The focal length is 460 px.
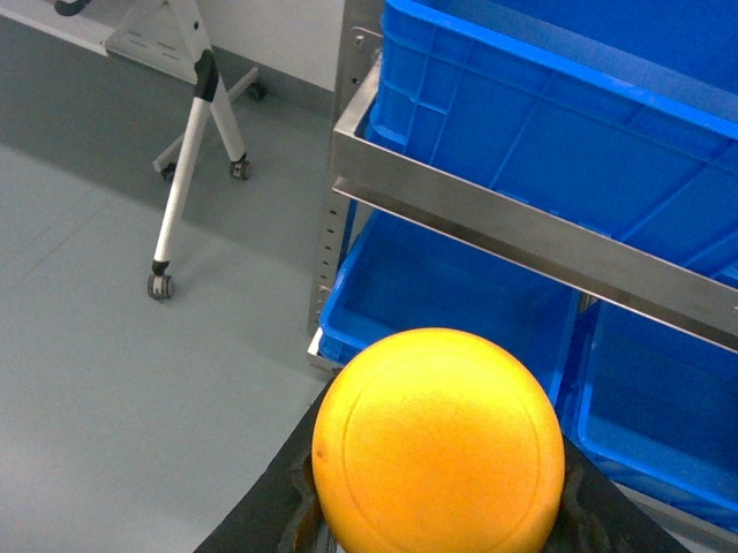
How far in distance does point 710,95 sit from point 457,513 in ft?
2.323

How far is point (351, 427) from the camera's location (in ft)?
0.223

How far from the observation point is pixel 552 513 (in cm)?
6.8

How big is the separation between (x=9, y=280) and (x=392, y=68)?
1.161 meters

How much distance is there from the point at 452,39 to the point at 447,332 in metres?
0.322

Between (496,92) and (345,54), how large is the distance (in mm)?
240

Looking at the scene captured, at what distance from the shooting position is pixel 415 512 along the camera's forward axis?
0.063 m

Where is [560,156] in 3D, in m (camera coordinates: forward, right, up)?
(0.390, 0.157, 0.113)

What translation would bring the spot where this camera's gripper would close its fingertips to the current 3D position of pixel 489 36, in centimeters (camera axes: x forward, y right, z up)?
(22.2, 7.1, 20.2)

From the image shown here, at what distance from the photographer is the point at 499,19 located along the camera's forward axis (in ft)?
1.911

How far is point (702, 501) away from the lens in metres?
0.764

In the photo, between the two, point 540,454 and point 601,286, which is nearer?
point 540,454

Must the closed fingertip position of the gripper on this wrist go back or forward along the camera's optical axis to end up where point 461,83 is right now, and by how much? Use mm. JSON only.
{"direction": "forward", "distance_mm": 262}

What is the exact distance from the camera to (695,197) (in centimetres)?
37.2

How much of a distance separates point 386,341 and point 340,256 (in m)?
0.774

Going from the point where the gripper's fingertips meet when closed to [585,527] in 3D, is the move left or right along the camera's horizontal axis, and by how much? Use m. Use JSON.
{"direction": "right", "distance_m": 0.019}

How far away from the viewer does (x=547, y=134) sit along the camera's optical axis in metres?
0.377

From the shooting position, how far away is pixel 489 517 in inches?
2.50

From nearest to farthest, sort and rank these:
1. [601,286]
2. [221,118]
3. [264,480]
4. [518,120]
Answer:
[264,480] < [518,120] < [601,286] < [221,118]

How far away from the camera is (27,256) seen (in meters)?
1.142

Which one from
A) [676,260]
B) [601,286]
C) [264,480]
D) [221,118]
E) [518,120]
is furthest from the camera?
[221,118]

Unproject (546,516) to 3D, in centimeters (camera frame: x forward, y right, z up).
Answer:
(6.8, 2.5, -3.4)

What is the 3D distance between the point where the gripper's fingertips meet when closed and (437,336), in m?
0.030

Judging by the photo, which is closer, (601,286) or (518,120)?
(518,120)

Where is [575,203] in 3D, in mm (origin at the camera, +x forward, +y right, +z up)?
(431, 188, 80)

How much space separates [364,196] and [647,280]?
0.312 m
